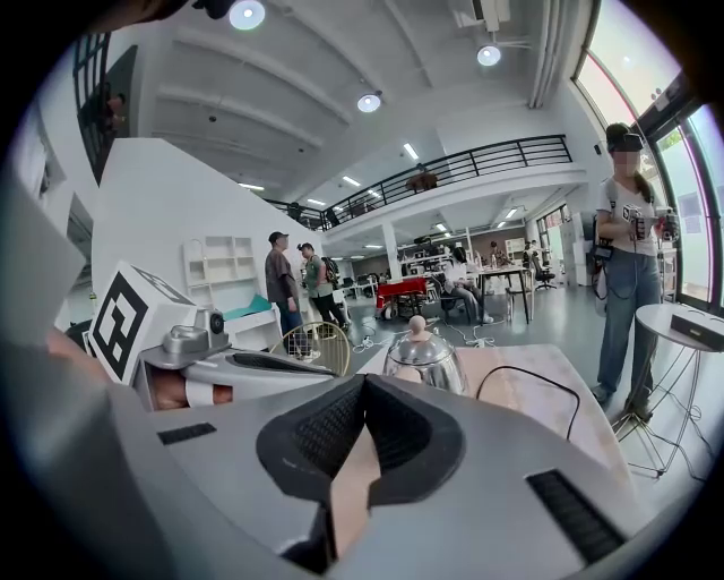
(1) Does the spot at (208, 266) fall at a range of less than 4 m from the camera? Reply YES or NO.
Solution: YES
(2) How much is the distance from the spot at (302, 190) to the spot at (520, 236), in m?
Solution: Around 9.39 m
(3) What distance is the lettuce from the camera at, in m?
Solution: Not found
(4) Where in the image do you see the kettle, and how far from the camera (in m)?
Solution: (421, 360), 0.22 m
